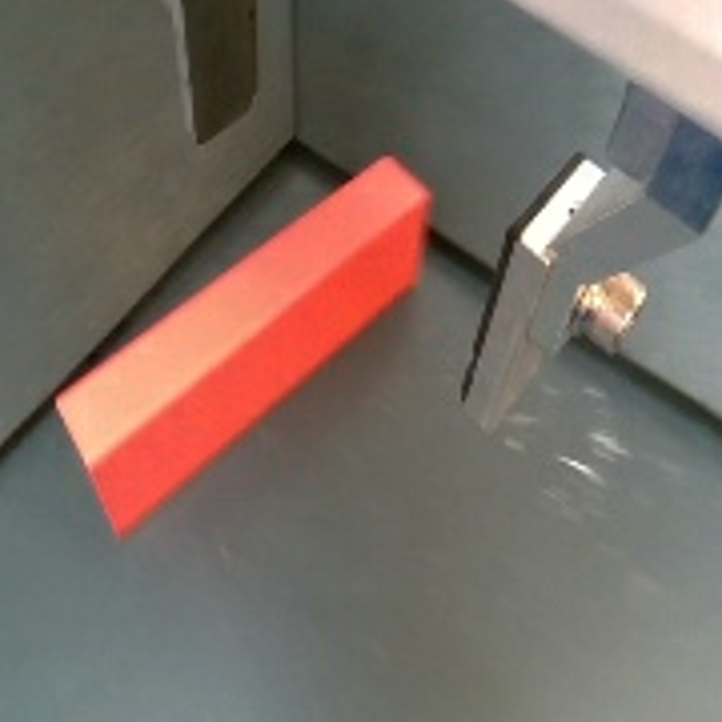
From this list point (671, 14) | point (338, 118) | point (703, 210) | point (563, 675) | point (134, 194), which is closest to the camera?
point (671, 14)

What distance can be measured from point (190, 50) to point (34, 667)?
156 millimetres

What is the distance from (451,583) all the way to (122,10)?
219 mm

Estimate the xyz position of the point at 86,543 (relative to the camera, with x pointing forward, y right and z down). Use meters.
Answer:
(0.218, -0.099, 0.050)

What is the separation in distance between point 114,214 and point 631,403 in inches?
8.67

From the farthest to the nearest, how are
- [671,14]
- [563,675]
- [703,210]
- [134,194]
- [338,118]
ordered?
[338,118], [134,194], [563,675], [703,210], [671,14]

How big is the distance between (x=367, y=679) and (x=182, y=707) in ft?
0.20

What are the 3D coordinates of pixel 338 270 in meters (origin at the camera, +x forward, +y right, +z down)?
(0.237, -0.009, -0.025)

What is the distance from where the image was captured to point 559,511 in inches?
9.34

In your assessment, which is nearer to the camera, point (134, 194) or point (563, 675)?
point (563, 675)

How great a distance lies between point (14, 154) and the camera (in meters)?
0.23

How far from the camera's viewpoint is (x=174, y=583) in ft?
0.70

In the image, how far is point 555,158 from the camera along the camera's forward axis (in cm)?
26.9

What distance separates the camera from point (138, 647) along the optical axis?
0.665ft

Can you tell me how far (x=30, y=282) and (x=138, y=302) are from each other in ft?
0.16

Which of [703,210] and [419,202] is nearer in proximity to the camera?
[703,210]

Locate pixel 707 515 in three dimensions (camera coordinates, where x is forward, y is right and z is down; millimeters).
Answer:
(240, 126, 42)

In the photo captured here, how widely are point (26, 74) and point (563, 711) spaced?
0.845 ft

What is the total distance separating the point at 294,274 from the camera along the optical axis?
0.23 m

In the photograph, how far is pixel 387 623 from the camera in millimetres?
213

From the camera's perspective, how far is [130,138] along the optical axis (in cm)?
26.0

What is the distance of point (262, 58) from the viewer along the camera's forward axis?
12.01 inches
